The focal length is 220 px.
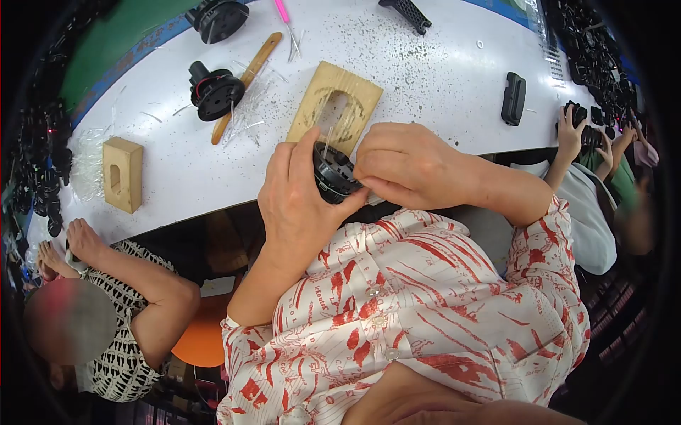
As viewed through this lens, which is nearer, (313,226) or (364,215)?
(313,226)

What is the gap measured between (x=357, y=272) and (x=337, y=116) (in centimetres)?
20.8

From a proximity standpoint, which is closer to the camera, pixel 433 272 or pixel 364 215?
pixel 433 272

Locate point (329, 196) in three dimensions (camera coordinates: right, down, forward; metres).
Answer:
(-0.005, -0.020, 0.216)

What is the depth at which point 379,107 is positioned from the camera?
279 mm

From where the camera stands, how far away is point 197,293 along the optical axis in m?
0.337

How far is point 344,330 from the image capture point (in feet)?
0.570

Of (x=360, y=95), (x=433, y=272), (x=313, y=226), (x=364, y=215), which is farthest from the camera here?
(x=364, y=215)

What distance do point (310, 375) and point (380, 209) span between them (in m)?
0.218

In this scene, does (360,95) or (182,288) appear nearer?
(360,95)

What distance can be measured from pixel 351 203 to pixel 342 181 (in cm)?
3.2

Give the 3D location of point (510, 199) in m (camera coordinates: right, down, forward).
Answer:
(0.211, -0.021, 0.197)

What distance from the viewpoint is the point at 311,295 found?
204 mm

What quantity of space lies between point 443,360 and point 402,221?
0.569 ft

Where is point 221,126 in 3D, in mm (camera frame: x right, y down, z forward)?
(-158, -126, 258)

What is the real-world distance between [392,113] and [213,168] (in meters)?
0.280

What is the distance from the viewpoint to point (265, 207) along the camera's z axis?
8.42 inches

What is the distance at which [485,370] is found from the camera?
0.100 metres

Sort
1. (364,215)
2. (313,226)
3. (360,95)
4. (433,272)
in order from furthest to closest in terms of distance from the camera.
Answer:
(364,215)
(360,95)
(313,226)
(433,272)

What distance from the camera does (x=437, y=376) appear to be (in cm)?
11.7

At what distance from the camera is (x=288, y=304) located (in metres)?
0.212

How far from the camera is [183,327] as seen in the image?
29.0 cm

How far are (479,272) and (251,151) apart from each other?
322 millimetres
